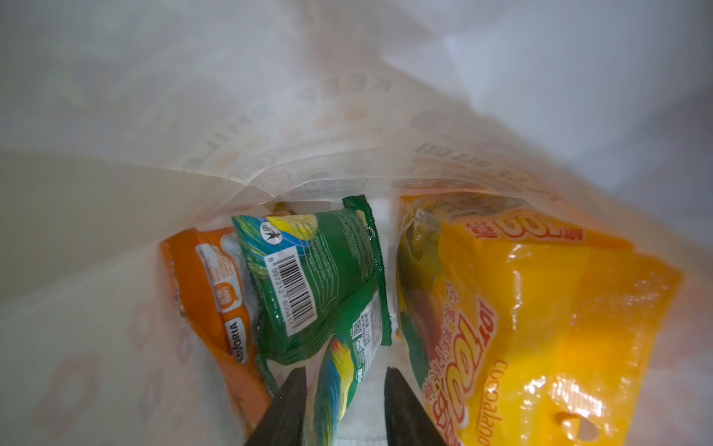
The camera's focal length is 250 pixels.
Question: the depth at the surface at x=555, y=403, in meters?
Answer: It's 0.092 m away.

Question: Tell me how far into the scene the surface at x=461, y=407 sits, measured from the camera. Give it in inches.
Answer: 4.4 in.

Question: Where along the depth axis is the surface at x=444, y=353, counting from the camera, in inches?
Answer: Depth: 5.0 in.

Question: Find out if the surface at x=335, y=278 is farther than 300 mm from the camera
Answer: No.

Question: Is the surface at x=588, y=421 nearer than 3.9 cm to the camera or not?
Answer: No.

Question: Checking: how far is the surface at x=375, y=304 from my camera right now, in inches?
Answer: Looks like 7.1 in.

